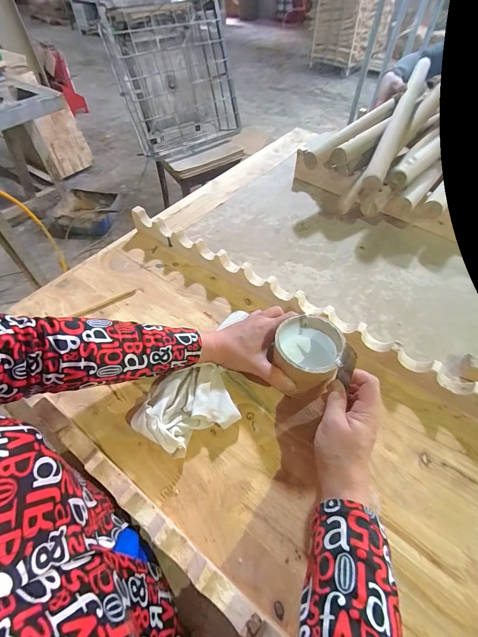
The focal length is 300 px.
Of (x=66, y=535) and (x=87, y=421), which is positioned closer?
(x=66, y=535)

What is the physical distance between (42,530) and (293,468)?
25.5 centimetres

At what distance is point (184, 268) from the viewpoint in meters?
0.561

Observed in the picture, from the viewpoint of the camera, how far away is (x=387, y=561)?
9.77 inches

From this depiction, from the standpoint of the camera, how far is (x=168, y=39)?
1665 mm

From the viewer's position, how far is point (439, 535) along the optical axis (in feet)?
1.031

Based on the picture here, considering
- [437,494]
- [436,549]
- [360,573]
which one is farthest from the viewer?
[437,494]

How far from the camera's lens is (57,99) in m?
1.735

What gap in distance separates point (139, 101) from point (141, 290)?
1.627 metres

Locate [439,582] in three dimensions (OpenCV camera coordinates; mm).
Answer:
(194, 255, 293)

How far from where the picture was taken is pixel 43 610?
15.9 centimetres

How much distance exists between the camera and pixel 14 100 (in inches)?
62.92

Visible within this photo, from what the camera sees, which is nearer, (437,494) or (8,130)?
(437,494)

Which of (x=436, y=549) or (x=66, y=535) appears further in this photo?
(x=436, y=549)

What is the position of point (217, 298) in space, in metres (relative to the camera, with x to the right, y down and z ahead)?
(-0.037, -0.034, 0.515)

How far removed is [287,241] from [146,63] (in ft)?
5.099

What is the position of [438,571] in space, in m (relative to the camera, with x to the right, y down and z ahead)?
(0.196, 0.249, 0.298)

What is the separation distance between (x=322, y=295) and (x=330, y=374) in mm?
213

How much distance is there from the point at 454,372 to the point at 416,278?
0.653ft

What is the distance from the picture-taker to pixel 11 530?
170 mm

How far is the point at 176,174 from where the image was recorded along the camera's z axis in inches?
69.74

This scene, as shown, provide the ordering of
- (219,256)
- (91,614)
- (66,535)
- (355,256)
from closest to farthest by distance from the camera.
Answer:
(91,614), (66,535), (219,256), (355,256)

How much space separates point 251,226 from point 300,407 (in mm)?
426
